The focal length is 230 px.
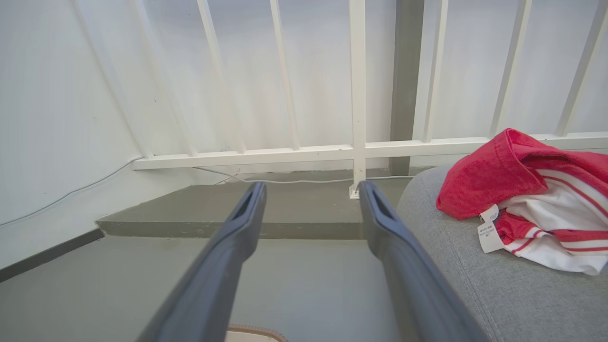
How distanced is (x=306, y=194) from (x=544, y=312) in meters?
0.709

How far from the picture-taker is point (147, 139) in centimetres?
87.7

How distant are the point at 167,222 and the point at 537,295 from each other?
95.2 centimetres

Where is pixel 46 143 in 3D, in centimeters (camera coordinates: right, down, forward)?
(-84.9, -8.6, 72.8)

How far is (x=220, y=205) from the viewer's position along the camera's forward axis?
88.5 cm

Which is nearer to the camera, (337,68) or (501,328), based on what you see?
(501,328)

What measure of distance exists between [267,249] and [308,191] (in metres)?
0.266

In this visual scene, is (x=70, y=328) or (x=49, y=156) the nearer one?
(x=70, y=328)

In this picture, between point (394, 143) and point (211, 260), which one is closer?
point (211, 260)

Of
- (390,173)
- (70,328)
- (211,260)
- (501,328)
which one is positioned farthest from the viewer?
(390,173)

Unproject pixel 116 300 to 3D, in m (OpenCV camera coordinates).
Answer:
(-0.541, 0.380, 0.646)

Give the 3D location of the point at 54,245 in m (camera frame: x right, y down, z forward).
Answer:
(-0.945, 0.289, 0.833)

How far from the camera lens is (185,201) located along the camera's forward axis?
941 mm

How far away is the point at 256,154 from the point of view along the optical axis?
2.626 ft

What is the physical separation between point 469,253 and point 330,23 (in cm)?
80.7

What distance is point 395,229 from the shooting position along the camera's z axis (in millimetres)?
79

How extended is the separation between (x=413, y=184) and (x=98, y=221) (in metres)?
1.128

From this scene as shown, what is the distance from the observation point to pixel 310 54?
0.859 meters

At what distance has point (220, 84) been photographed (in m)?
0.700

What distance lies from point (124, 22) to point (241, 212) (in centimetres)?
100.1

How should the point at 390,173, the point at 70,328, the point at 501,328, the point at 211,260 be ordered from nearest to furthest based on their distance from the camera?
the point at 211,260
the point at 501,328
the point at 70,328
the point at 390,173

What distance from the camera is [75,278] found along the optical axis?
739 mm

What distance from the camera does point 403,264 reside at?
0.068m
